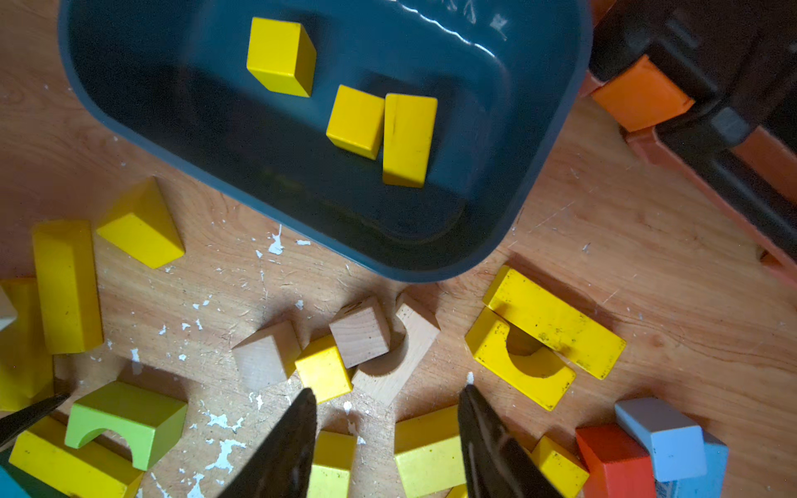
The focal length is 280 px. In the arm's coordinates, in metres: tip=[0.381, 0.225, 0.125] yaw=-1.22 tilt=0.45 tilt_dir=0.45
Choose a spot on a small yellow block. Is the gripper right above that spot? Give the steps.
Small yellow block: at (411, 111)
Where the gripper would land: (398, 327)
Error right in the image ≈ 0.006 m
Error up in the image ≈ 0.119 m
Image right, in the arm's axes = (cos(yaw), sin(yaw)) = (cos(-1.22), sin(-1.22)) = (0.344, -0.939)
Image up, in the arm's axes = (-sin(yaw), cos(yaw)) = (0.939, 0.344)
Move = error right * image right + error up * image up = 0.006 * (0.344, -0.939) + 0.119 * (0.939, 0.344) = (0.114, 0.035) m
Goal = tip + move = (0.381, 0.225) + (0.114, 0.035) = (0.495, 0.260) m
Length of the move = sqrt(0.114^2 + 0.035^2) = 0.119 m
Lined up (within 0.02 m)? 0.119 >= 0.02, so no
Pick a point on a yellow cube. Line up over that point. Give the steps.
Yellow cube: at (280, 61)
Where the gripper would land: (398, 327)
Error right in the image ≈ -0.072 m
Error up in the image ≈ 0.151 m
Image right, in the arm's axes = (cos(yaw), sin(yaw)) = (cos(-1.22), sin(-1.22)) = (0.344, -0.939)
Image up, in the arm's axes = (-sin(yaw), cos(yaw)) = (0.939, 0.344)
Move = error right * image right + error up * image up = -0.072 * (0.344, -0.939) + 0.151 * (0.939, 0.344) = (0.117, 0.120) m
Goal = tip + move = (0.381, 0.225) + (0.117, 0.120) = (0.498, 0.345) m
Length of the move = sqrt(0.117^2 + 0.120^2) = 0.168 m
Lined up before moving (within 0.02 m)? 0.168 >= 0.02, so no
